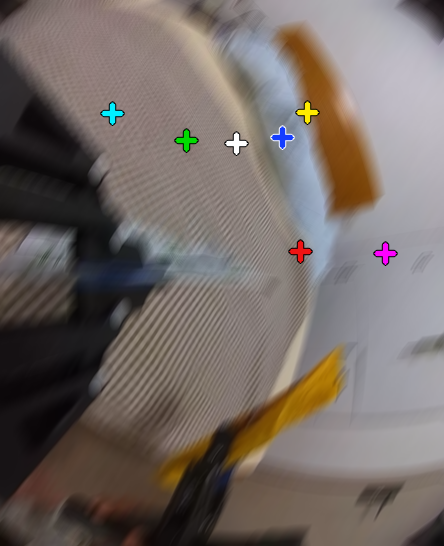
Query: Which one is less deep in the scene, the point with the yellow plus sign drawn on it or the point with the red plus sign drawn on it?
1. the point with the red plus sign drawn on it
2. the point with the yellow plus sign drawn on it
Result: 1. the point with the red plus sign drawn on it
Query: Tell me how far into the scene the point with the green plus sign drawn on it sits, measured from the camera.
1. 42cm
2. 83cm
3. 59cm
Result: 1. 42cm
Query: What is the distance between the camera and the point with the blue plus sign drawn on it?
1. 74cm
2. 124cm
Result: 1. 74cm
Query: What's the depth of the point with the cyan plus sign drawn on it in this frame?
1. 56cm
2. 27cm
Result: 2. 27cm
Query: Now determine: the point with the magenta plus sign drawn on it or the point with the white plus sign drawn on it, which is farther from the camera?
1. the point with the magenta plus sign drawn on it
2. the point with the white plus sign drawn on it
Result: 1. the point with the magenta plus sign drawn on it
